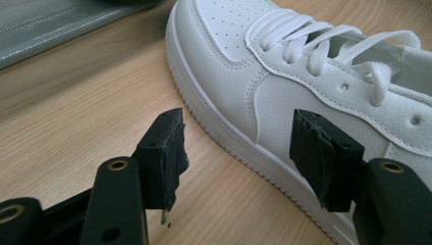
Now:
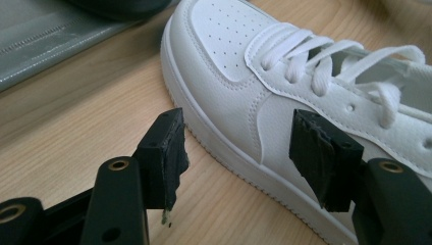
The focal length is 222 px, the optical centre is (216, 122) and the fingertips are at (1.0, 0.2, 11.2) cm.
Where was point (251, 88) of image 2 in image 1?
[250, 68]
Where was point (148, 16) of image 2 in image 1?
[156, 2]
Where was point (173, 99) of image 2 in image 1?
[176, 80]
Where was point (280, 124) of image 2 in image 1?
[277, 103]
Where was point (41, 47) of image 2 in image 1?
[51, 25]
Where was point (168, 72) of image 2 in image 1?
[172, 54]
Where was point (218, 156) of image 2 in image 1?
[216, 136]
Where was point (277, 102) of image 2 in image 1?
[274, 82]
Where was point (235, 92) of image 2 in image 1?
[235, 71]
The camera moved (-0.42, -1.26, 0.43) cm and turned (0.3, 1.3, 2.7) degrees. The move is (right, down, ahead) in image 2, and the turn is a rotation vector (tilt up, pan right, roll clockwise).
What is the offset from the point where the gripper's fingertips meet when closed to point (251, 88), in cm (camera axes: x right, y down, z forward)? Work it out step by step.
Same point in image 1: (250, 68)
Lens distortion: small
Corrected for the turn = (250, 68) rotated by (-0.3, -1.3, -2.7) degrees = (242, 68)
Shift in y = 68 − 88 = -20 px
Pixels from centre = 68 − 122 = -54 px
Depth = (focal length × move down − pixels from centre × move ahead) ÷ shift = (222 × (-1.26) − (-54) × 0.43) ÷ (-20) = (-279.72 − (-23.22)) ÷ (-20) = -256.5 ÷ (-20) = 12.8 cm
Right of the camera = (x − centre x) × depth ÷ focal length = (251 − 216) × 12.8 ÷ 222 = 2.0 cm
Down from the camera = (y − centre y) × depth ÷ focal length = (88 − 122) × 12.8 ÷ 222 = -2.0 cm
From the fingertips = (right, down, depth) − fingertips = (2.0, -2.0, 12.8) − (1.0, 0.2, 11.2) = (1.0, -2.2, 1.6) cm
Is that point where the fingertips would close? no
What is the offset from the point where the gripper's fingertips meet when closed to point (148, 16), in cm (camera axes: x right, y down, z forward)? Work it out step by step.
Same point in image 1: (156, 2)
Lens distortion: small, but there's too little parallax to triangulate reliably
Estimated depth ≈ 18.7 cm
Right of the camera = (x − centre x) × depth ÷ focal length = (148 − 216) × 18.7 ÷ 222 = -5.7 cm
Down from the camera = (y − centre y) × depth ÷ focal length = (16 − 122) × 18.7 ÷ 222 = -8.9 cm
From the fingertips = (right, down, depth) − fingertips = (-5.7, -8.9, 18.7) − (1.0, 0.2, 11.2) = (-6.7, -9.1, 7.5) cm
Is that point where the fingertips would close? no
